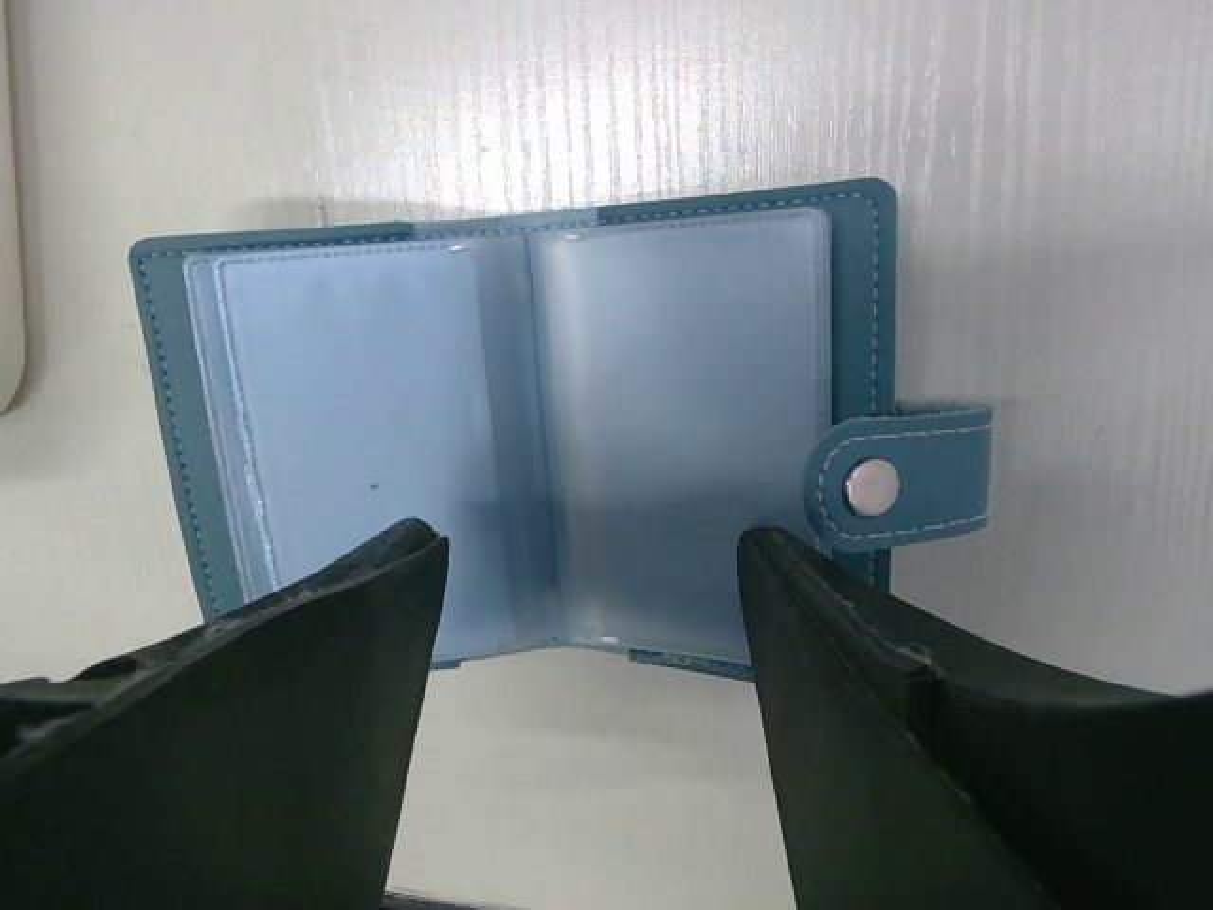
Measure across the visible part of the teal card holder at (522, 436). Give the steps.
Real size ≈ 16.2 cm
Edges: (172, 482), (986, 414)
Size in pixels = √((986 - 172)² + (482 - 414)²) = 817 px
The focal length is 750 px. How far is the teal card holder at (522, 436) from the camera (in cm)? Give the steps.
Depth = focal length × real size / size in pixels = 750 × 16.2 / 817 = 14.9 cm
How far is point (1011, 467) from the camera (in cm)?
15.2
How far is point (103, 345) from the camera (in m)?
0.194
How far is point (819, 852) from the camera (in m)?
0.098
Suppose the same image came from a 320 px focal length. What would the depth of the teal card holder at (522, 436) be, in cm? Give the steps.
Depth = focal length × real size / size in pixels = 320 × 16.2 / 817 = 6.3 cm
